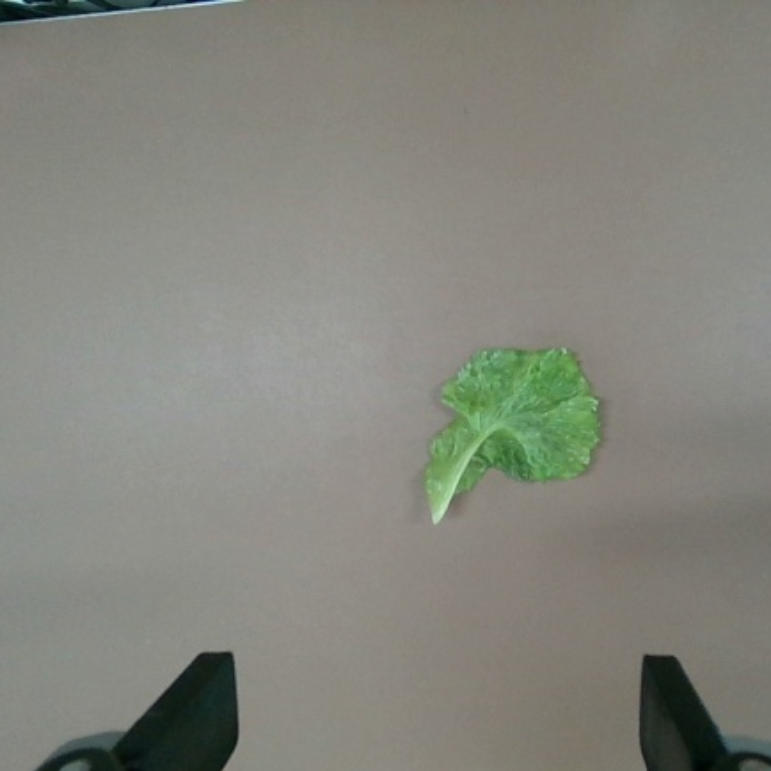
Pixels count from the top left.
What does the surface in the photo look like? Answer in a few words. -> A plain, greyish-brown flat surface
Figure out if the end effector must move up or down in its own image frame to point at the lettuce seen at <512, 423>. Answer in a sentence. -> To point right at the lettuce seen at <512, 423>, the image-frame shift for the gripper is up.
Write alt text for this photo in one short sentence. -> A green leaf lies on a plain brownish surface in front of two dark gripper fingers.
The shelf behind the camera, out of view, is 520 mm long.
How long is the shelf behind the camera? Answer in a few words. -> 520 mm
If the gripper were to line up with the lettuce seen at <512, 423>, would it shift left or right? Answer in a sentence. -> For alignment with the lettuce seen at <512, 423>, the direction of travel is right.
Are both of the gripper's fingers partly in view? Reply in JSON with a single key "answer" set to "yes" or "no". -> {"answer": "yes"}
